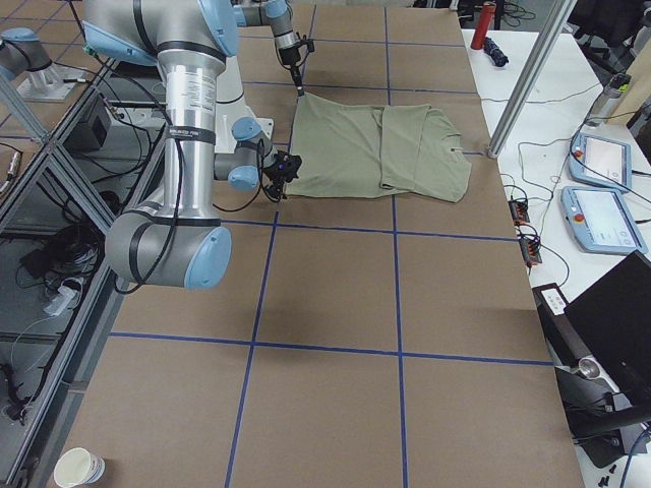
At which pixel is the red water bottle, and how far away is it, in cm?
(482, 27), 199.1 cm
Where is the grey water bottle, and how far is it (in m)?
(608, 98), 1.609 m
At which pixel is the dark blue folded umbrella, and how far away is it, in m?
(491, 50), 2.018 m
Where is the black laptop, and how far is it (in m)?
(614, 313), 0.861 m
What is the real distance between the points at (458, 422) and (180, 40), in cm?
99.6
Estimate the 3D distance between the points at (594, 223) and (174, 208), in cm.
142.2
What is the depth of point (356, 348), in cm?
101.3
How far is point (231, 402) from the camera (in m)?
0.94
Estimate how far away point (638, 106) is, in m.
1.63
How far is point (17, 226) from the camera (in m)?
2.12
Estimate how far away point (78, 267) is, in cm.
196.2
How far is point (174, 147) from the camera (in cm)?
64.7
